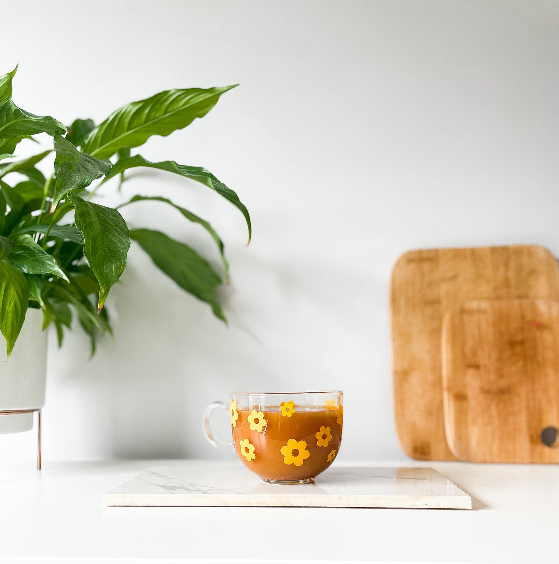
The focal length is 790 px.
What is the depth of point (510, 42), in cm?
103.3
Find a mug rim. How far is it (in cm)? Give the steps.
Pixel: (285, 393)
Edges: (231, 393), (342, 392)
Size in pixels = sqrt((342 - 231)^2 + (393 - 392)^2) = 111 px
Physical size: about 11.2 cm
Distance = focal length * physical size / size in pixels = 790 * 11.2 / 111 = 79.7 cm
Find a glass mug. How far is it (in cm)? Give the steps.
Pixel: (283, 433)
Edges: (204, 427), (341, 436)
Size in pixels = sqrt((341 - 204)^2 + (436 - 427)^2) = 137 px
Physical size: about 13.6 cm
Distance = focal length * physical size / size in pixels = 790 * 13.6 / 137 = 78.4 cm
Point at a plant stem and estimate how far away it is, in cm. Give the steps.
Pixel: (45, 196)
Edges: (38, 224), (51, 174)
Size in pixels = sqrt((51 - 38)^2 + (224 - 174)^2) = 52 px
Physical size: about 6.0 cm
Distance = focal length * physical size / size in pixels = 790 * 6.0 / 52 = 91.2 cm
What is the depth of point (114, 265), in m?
0.75
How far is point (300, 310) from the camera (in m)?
1.03
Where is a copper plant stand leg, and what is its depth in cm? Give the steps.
Pixel: (38, 440)
Edges: (38, 469), (39, 409)
Size in pixels = sqrt((39 - 38)^2 + (469 - 409)^2) = 60 px
Physical size: about 7.2 cm
Distance = focal length * physical size / size in pixels = 790 * 7.2 / 60 = 94.8 cm
